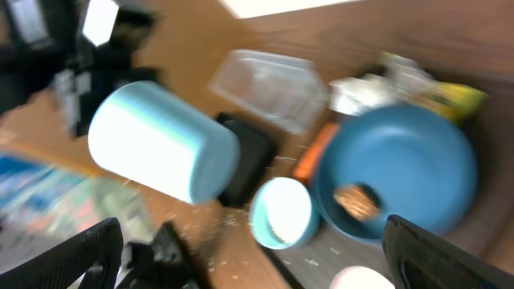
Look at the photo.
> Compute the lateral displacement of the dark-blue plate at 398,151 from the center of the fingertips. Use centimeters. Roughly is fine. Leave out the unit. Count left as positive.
-21
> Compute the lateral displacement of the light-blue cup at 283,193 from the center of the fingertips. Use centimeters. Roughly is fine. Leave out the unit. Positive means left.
-5
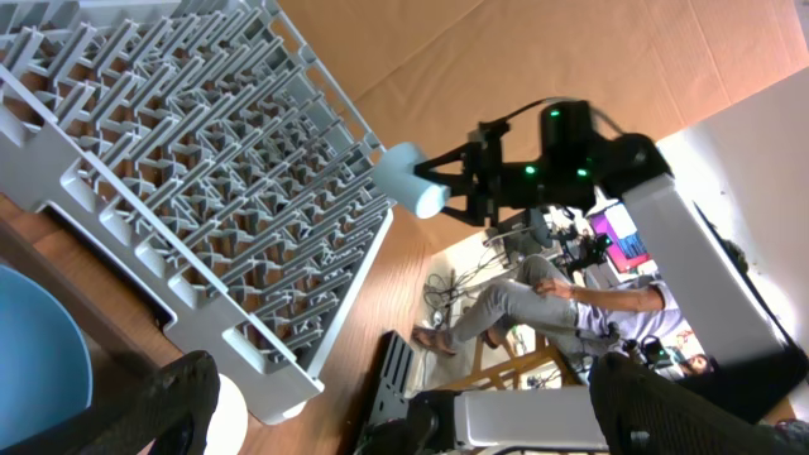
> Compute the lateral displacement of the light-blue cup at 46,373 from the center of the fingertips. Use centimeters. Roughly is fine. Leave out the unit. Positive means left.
+27
